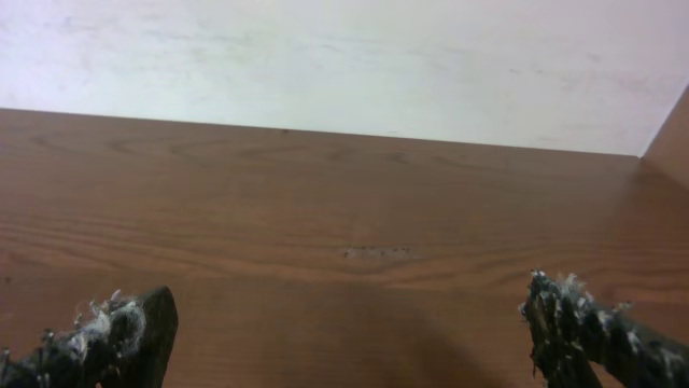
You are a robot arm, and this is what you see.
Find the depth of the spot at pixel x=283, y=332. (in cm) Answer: 27.6 cm
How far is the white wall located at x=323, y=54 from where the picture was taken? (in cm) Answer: 55.0 cm
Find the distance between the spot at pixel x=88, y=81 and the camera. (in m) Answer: 0.573 m
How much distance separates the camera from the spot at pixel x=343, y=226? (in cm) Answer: 39.6 cm
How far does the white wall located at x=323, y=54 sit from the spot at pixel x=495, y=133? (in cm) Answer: 32.8 cm
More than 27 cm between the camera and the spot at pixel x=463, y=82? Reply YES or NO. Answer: YES
